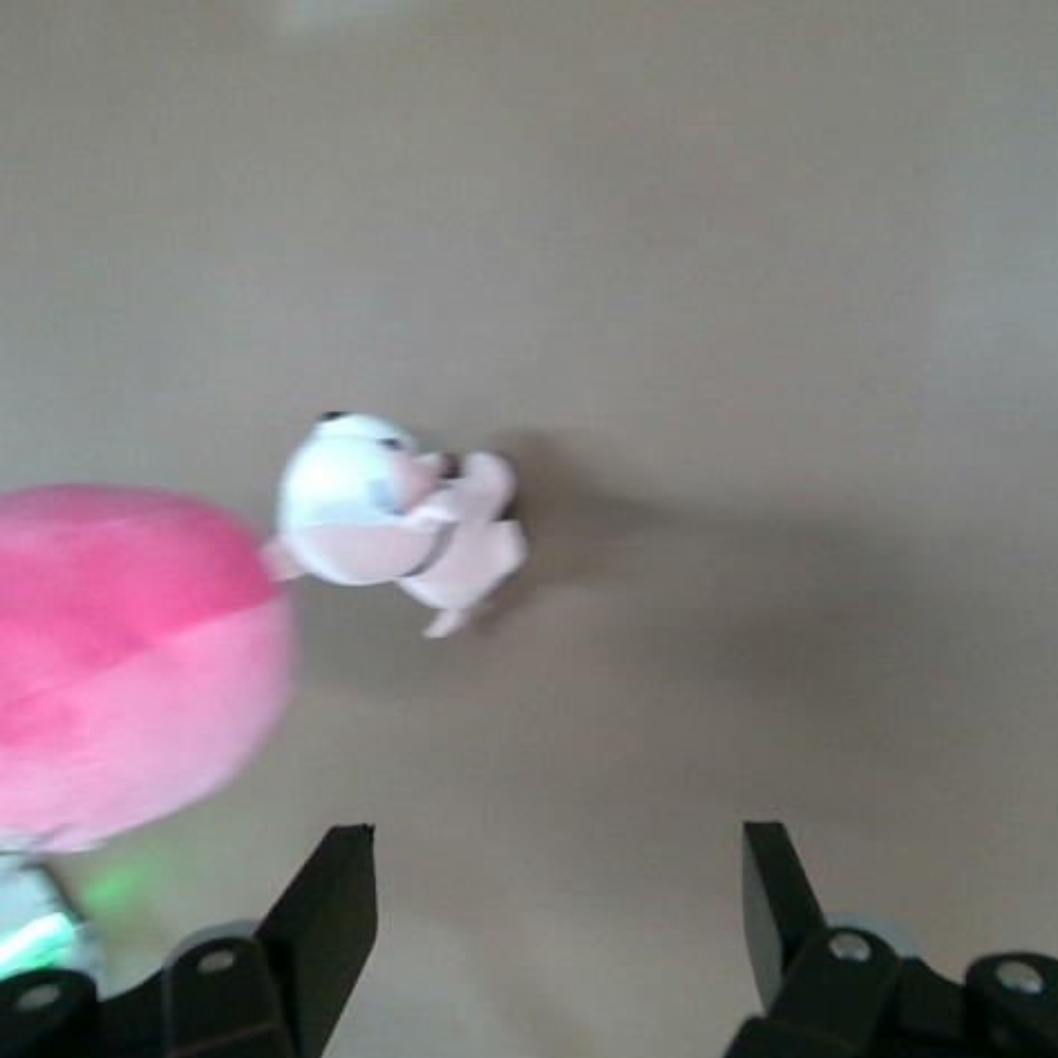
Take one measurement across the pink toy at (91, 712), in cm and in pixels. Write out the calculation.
Real size ≈ 13.0 cm
Edge pixels: (91, 486), (91, 844)
Size in pixels = 844 - 486 = 358 px
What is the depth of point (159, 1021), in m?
0.11
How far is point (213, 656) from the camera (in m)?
0.30
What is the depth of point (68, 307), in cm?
83.4
